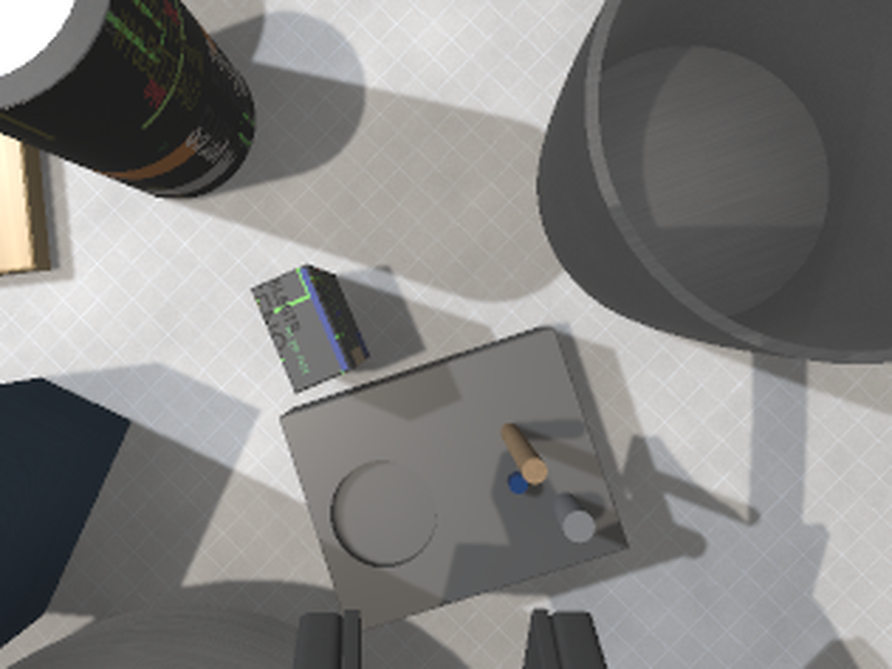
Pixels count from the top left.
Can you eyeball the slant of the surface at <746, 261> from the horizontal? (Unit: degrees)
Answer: Roughly 0°
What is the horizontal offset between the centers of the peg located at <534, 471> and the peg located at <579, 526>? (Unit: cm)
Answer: Roughly 2.7 centimetres
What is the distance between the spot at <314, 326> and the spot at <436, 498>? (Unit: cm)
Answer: Roughly 7.1 centimetres
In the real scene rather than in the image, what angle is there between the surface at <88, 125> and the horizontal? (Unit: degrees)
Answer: Roughly 90°
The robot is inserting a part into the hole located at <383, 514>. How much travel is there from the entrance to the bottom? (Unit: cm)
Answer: Roughly 0.4 centimetres
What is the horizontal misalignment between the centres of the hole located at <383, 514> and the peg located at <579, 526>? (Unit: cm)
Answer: Roughly 5.4 centimetres
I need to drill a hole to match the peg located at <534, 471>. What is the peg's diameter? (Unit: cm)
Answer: Roughly 0.6 centimetres
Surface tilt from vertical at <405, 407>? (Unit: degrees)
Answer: Roughly 90°
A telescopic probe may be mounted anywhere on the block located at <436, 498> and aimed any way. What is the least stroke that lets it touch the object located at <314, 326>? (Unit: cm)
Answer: Roughly 0.7 centimetres
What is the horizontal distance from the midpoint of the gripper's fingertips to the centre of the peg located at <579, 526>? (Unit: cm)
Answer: Roughly 3.9 centimetres
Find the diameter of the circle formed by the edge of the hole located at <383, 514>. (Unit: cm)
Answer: Roughly 3.2 centimetres
